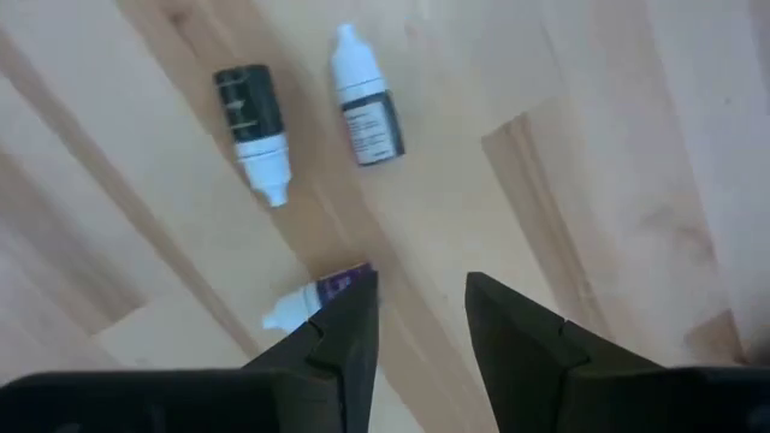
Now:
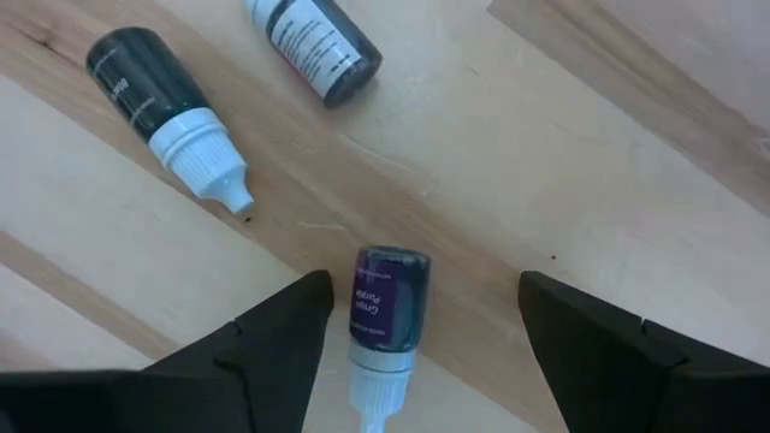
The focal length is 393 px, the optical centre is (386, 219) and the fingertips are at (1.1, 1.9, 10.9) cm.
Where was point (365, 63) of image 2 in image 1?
[394, 157]
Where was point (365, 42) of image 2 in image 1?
[400, 144]
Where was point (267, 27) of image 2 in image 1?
[346, 107]
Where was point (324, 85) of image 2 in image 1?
[365, 159]
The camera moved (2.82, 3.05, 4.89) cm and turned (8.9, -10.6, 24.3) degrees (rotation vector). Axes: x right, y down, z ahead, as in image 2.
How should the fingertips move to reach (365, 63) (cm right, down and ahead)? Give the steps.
Same point in image 1: (394, 157)
Lens distortion: small
Without the rotation = (394, 157) rotated by (-8.9, 10.6, -24.3) degrees = (451, 203)
Shift in y = 203 − 63 = 140 px
Pixels from centre = 203 − 219 = -16 px
Depth = (focal length × move down − pixels from centre × move ahead) / shift = (393 × 3.05 − (-16) × 4.89) / 140 = (1198.65 − (-78.24)) / 140 = 1276.89 / 140 = 9.1 cm
Right of the camera = (x − centre x) × depth / focal length = (365 − 386) × 9.1 / 393 = -0.5 cm
Down from the camera = (y − centre y) × depth / focal length = (63 − 219) × 9.1 / 393 = -3.6 cm
From the fingertips = (right, down, depth) − fingertips = (-0.5, -3.6, 9.1) − (1.1, 1.9, 10.9) = (-1.6, -5.5, -1.8) cm
Between the fingers? no
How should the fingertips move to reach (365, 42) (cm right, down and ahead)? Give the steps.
Same point in image 1: (400, 144)
Lens distortion: small
Without the rotation = (400, 144) rotated by (-8.9, 10.6, -24.3) degrees = (451, 189)
Shift in y = 189 − 42 = 147 px
Pixels from centre = 189 − 219 = -30 px
Depth = (focal length × move down − pixels from centre × move ahead) / shift = (393 × 3.05 − (-30) × 4.89) / 147 = (1198.65 − (-146.7)) / 147 = 1345.35 / 147 = 9.2 cm
Right of the camera = (x − centre x) × depth / focal length = (365 − 386) × 9.2 / 393 = -0.5 cm
Down from the camera = (y − centre y) × depth / focal length = (42 − 219) × 9.2 / 393 = -4.1 cm
From the fingertips = (right, down, depth) − fingertips = (-0.5, -4.1, 9.2) − (1.1, 1.9, 10.9) = (-1.6, -6.0, -1.7) cm
Between the fingers? no
